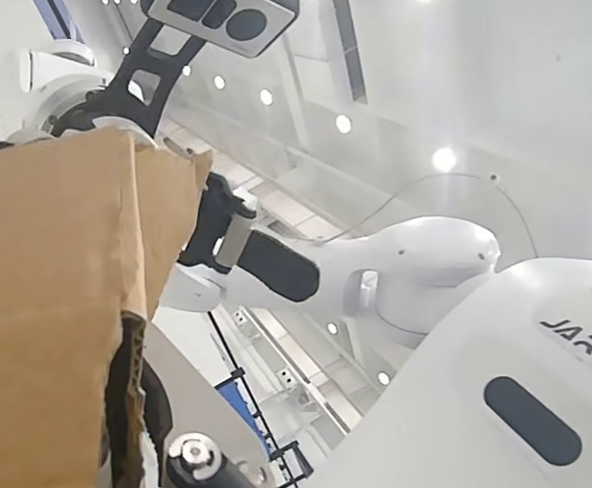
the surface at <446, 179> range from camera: 5.835 m.
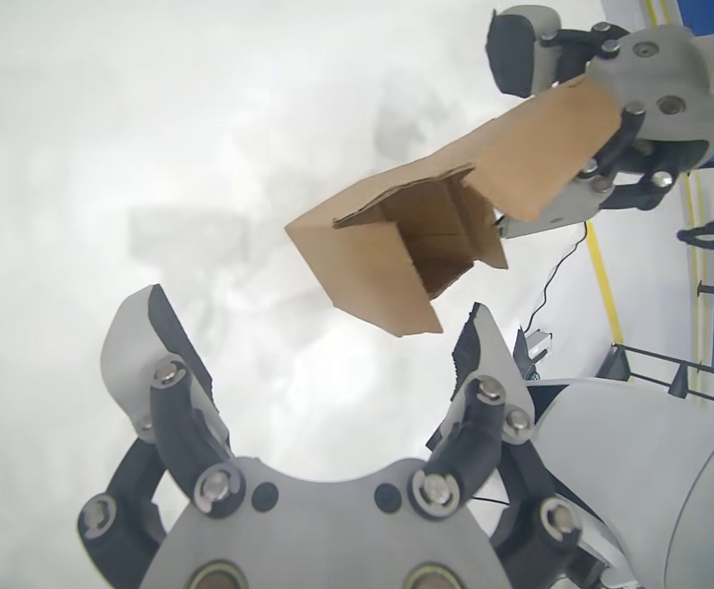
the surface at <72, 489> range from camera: 0.158 m.
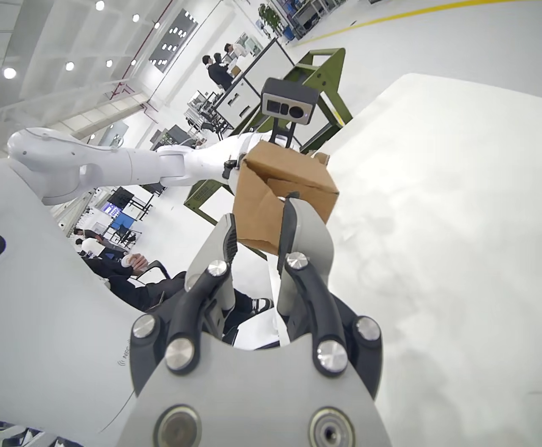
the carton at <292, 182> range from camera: 0.164 m.
